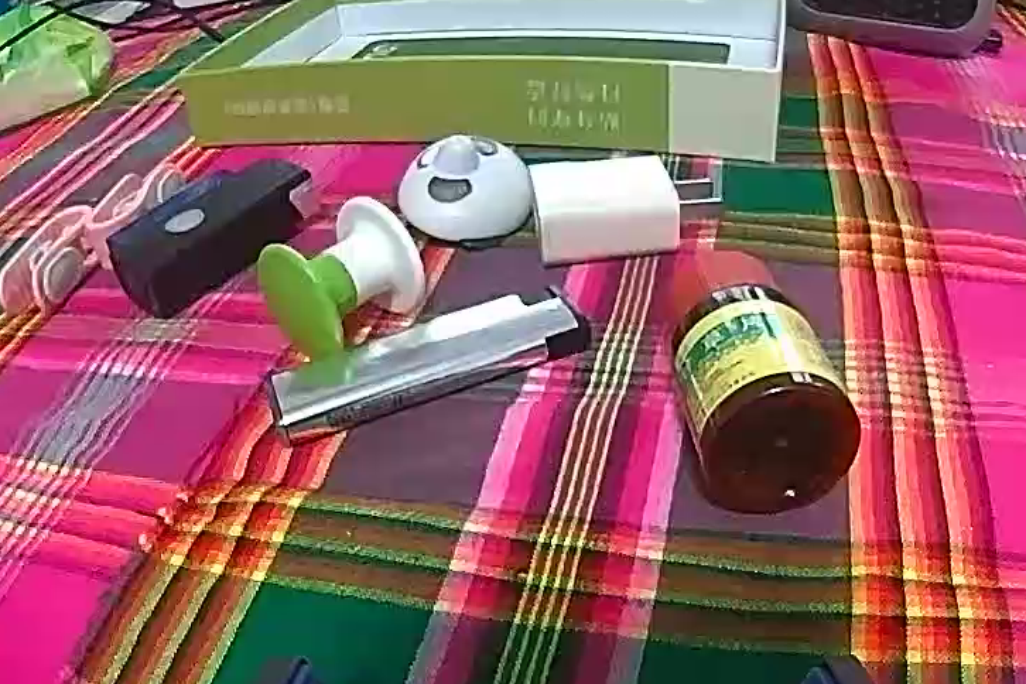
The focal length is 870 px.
The white charger located at (x=604, y=207) stays where it is. Does the black box located at (x=201, y=235) need to be moved left or right to reach it?
Answer: right
Seen from the wrist camera, is moving the open green box located at (x=491, y=69) toward the black box located at (x=201, y=235) a move to the right or to the left?
Answer: left
Taking the brown jar located at (x=763, y=387) as the fixed target, in which direction, right or left, must the silver lighter located at (x=427, y=366) travel within the frame?
Answer: right
Centring the green-and-white spool located at (x=342, y=277) horizontally in the frame: does it need to travel right or left?
Answer: right
Image-space vertical direction needed to move the open green box located at (x=491, y=69) onto the silver lighter located at (x=427, y=366): up or down?
Answer: down
So the gripper opens to 0.6 inches. Is the brown jar located at (x=763, y=387) narrow enough for it?
Answer: No
Measured from the camera, is the brown jar located at (x=763, y=387) closer or farther than the white charger located at (x=604, y=207)?
Answer: closer
From the black box located at (x=201, y=235), is the open green box located at (x=491, y=69) down or up in the frame?
Answer: up
